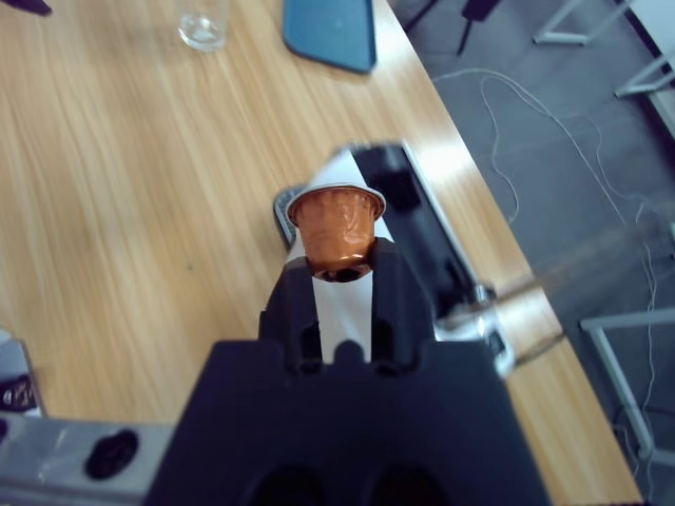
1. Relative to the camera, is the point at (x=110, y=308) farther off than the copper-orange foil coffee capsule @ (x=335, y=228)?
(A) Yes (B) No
(A)
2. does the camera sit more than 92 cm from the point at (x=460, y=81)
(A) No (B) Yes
(B)
